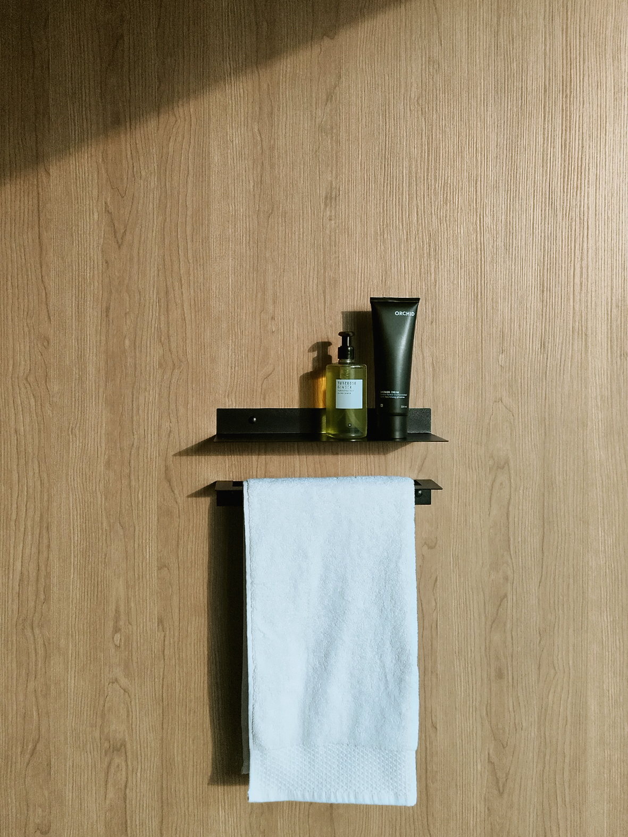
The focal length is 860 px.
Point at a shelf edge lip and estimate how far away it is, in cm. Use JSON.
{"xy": [318, 437], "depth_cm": 121.3}
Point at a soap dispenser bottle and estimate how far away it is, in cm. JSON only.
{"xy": [346, 394], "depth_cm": 117.7}
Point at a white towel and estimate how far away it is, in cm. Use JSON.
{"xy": [331, 639], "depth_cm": 119.3}
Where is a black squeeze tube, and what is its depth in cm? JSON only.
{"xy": [393, 361], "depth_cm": 118.6}
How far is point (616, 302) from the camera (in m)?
1.255
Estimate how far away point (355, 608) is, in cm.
119.2
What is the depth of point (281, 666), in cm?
117.8
